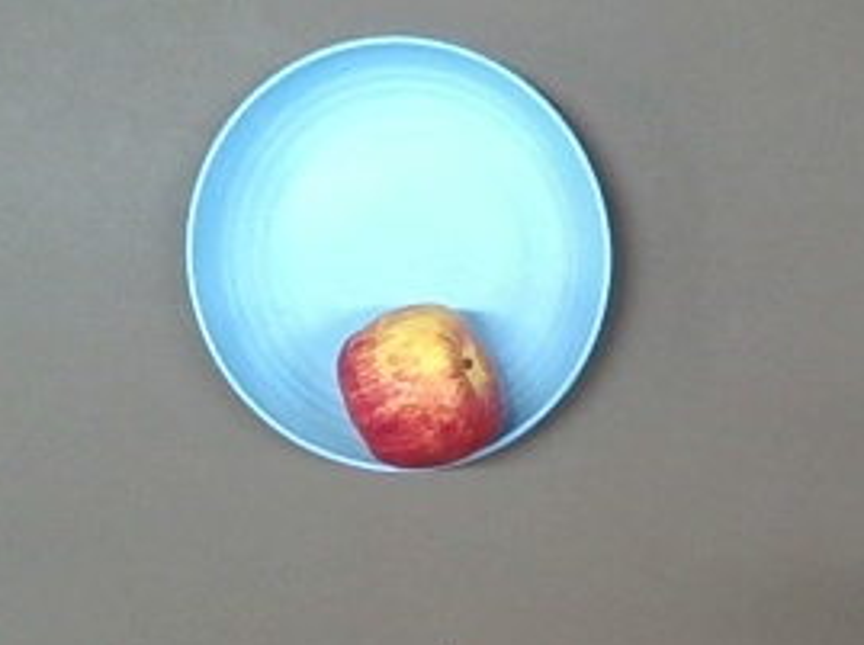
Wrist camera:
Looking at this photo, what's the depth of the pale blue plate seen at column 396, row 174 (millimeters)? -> around 589 millimeters
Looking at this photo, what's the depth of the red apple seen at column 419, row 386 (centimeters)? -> around 53.7 centimeters
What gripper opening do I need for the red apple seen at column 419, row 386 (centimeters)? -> around 7.0 centimeters
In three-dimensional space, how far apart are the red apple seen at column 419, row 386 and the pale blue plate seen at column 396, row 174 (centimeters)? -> around 11.7 centimeters
